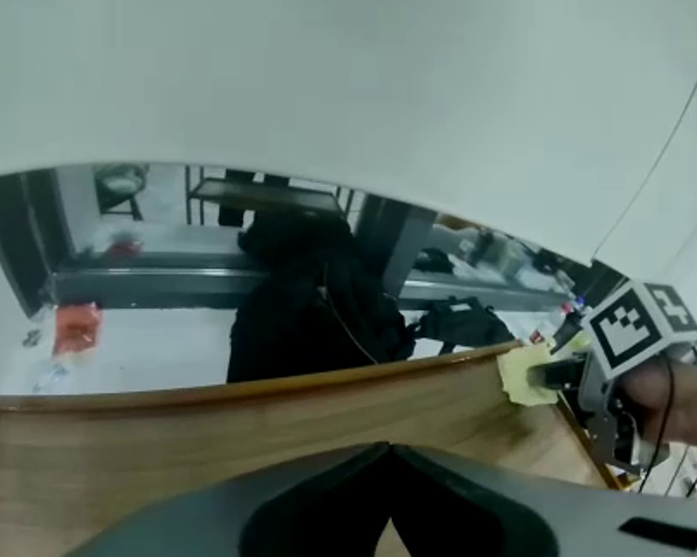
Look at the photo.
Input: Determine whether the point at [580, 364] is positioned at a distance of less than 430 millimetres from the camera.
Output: Yep
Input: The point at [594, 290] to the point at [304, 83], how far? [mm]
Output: 1980
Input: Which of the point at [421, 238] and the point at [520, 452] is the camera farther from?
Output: point at [421, 238]
